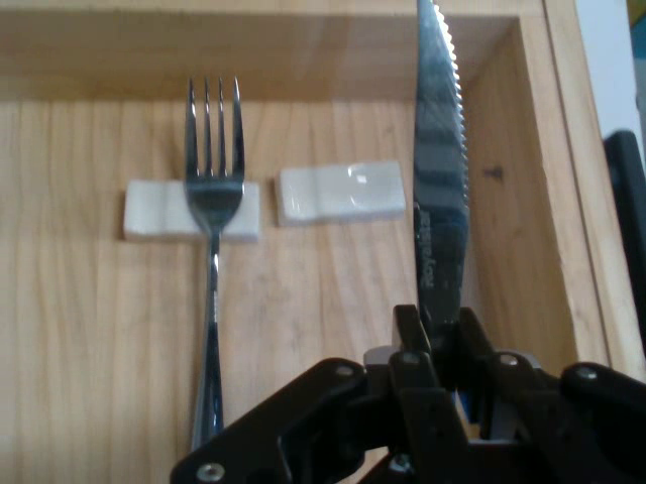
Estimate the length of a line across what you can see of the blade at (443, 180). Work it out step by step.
Physical span ≈ 1.5 cm
Endpoints: (414, 180), (467, 180)
Apparent span = 467 - 414 = 53 px
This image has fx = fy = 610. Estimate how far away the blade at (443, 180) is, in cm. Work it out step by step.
Distance from the camera = focal length × physical span / apparent span = 610 × 1.5 / 53 = 17.3 cm
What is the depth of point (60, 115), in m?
0.366
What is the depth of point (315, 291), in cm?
35.7
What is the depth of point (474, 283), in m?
0.371
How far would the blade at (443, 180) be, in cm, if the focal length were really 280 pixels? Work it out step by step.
Distance from the camera = focal length × physical span / apparent span = 280 × 1.5 / 53 = 7.9 cm
